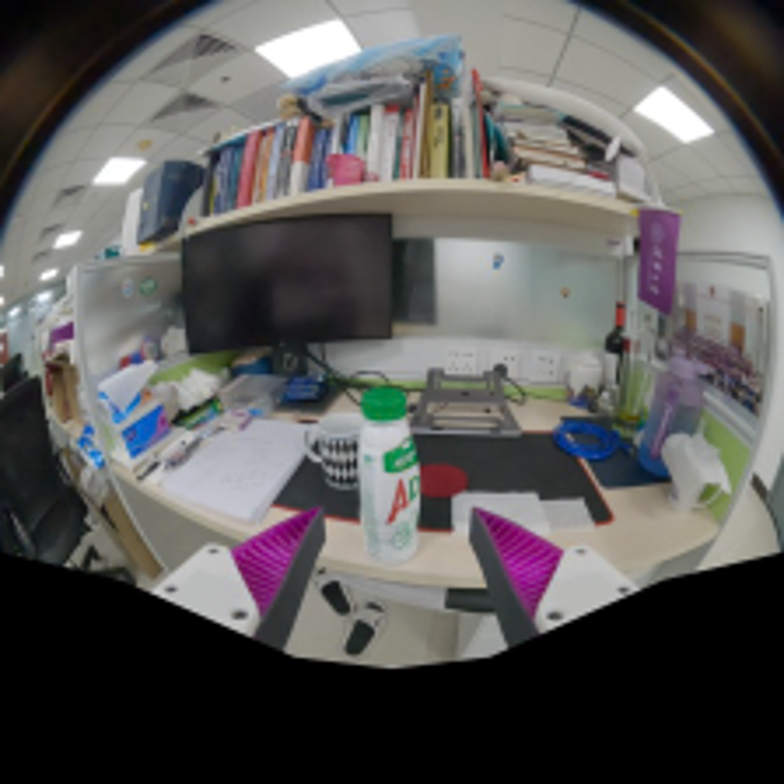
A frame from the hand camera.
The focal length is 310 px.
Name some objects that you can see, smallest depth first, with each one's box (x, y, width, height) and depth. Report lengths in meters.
1. white bottle with green cap: [360, 388, 60, 176], 0.252 m
2. white paper: [542, 497, 53, 35], 0.338 m
3. white paper: [452, 494, 98, 42], 0.366 m
4. black desk mat: [574, 416, 94, 74], 0.406 m
5. black and white mug: [304, 413, 60, 77], 0.412 m
6. white paper: [164, 420, 140, 102], 0.449 m
7. black desk mat: [276, 434, 336, 98], 0.470 m
8. book: [290, 116, 25, 80], 0.512 m
9. blue coiled cable: [553, 420, 70, 42], 0.521 m
10. black monitor: [182, 214, 210, 140], 0.697 m

